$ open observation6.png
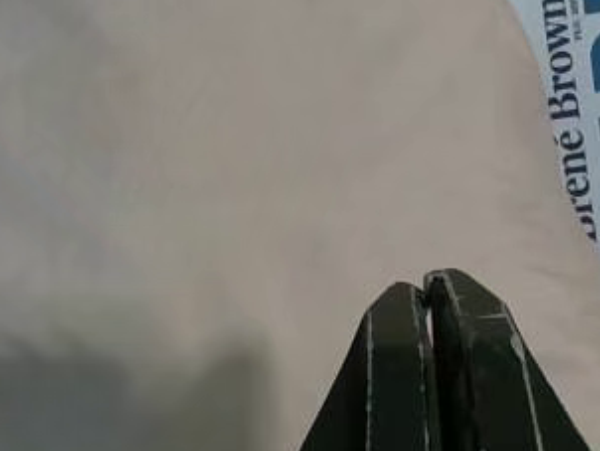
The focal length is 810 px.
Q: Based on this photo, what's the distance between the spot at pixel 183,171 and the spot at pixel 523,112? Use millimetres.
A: I get 124 mm.
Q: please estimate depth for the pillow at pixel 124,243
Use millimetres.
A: Its depth is about 239 mm.
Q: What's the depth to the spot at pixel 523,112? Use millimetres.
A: 285 mm, roughly.
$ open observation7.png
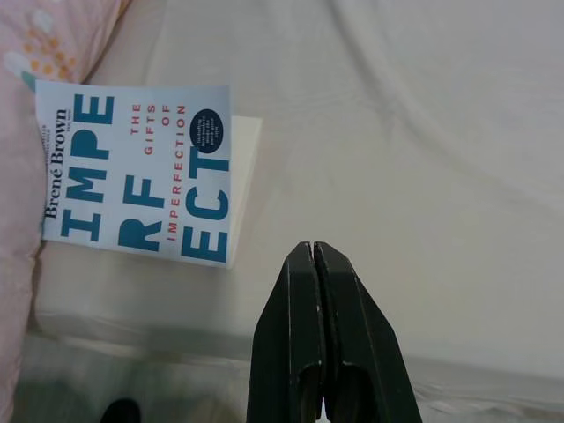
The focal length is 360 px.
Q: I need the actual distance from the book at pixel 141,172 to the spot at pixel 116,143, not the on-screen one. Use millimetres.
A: Roughly 37 mm in a straight line.
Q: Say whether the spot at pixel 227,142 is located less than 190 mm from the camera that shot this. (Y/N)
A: N
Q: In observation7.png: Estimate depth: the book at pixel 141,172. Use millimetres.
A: I'd say 316 mm.
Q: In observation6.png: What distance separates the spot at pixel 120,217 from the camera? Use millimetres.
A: 242 mm from the camera.
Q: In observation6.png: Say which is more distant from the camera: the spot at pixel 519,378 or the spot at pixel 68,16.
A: The spot at pixel 68,16.
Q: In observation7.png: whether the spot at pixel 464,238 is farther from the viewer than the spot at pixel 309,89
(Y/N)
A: N
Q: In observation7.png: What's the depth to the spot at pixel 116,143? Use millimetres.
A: 322 mm from the camera.
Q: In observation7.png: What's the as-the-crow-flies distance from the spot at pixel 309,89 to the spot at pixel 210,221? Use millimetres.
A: Just about 180 mm.
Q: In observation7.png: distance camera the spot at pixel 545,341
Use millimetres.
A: The camera is 281 mm from the spot at pixel 545,341.
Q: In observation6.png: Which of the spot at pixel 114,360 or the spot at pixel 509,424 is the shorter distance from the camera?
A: The closer one is the spot at pixel 509,424.
